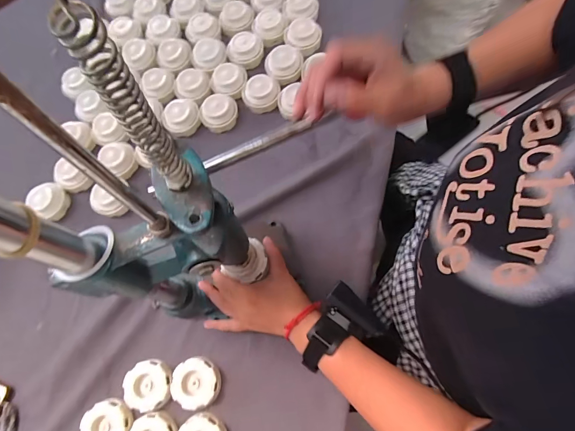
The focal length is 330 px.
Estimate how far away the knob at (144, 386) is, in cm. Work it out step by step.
Opposite edges: (146, 360), (146, 413)
True span ≈ 7.1 cm
Span in the image = 413 - 360 = 53 px
Depth = focal length * true span / span in the image = 330 * 7.1 / 53 = 44.2 cm
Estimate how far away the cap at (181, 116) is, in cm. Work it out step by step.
Opposite edges: (162, 117), (200, 117)
True span ≈ 6.3 cm
Span in the image = 200 - 162 = 38 px
Depth = focal length * true span / span in the image = 330 * 6.3 / 38 = 54.7 cm
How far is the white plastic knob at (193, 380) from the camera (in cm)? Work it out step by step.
Opposite edges: (196, 356), (196, 411)
True span ≈ 7.2 cm
Span in the image = 411 - 356 = 55 px
Depth = focal length * true span / span in the image = 330 * 7.2 / 55 = 43.2 cm
